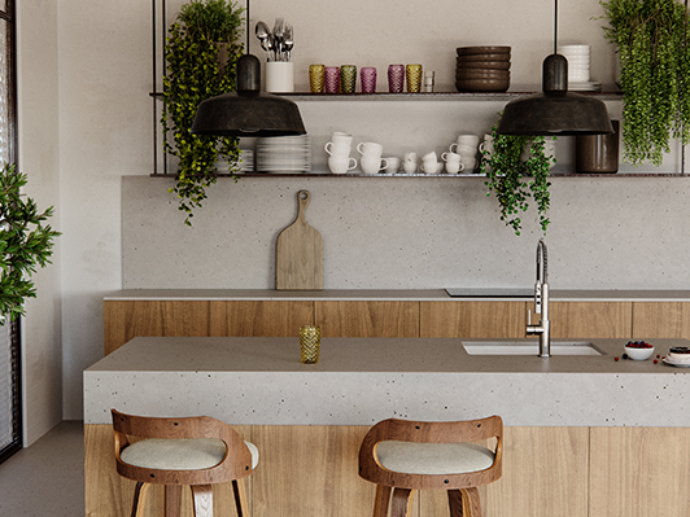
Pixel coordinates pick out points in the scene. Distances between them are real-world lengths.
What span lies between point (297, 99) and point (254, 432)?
3.09 meters

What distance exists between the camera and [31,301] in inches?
217

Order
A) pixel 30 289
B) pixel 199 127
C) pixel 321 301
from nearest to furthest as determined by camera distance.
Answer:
pixel 30 289
pixel 199 127
pixel 321 301

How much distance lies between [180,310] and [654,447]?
3.09 metres

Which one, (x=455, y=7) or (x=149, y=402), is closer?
(x=149, y=402)

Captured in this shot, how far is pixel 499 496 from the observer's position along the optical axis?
10.7 ft

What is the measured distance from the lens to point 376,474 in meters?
2.82

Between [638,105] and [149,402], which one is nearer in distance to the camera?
[149,402]

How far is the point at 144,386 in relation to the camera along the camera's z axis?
10.6 feet

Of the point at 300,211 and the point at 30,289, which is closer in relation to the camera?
the point at 30,289

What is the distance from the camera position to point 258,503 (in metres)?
3.27

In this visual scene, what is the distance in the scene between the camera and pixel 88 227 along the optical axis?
6.05 m

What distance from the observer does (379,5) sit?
5.95m

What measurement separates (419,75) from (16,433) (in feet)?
10.5

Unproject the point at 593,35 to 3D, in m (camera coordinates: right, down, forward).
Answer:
(1.55, -1.39, 5.93)

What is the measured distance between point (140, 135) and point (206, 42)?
83 centimetres

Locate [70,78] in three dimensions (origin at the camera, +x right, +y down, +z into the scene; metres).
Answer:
(-1.75, -1.15, 6.02)

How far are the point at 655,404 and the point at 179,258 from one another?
3566 millimetres

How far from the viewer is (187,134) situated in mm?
5542

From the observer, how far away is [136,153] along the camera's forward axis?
6.02 meters

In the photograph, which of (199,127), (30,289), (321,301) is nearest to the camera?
(30,289)

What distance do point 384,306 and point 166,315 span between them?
129 cm

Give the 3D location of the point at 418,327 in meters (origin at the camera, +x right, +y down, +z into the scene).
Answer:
(0.43, 0.40, 5.49)
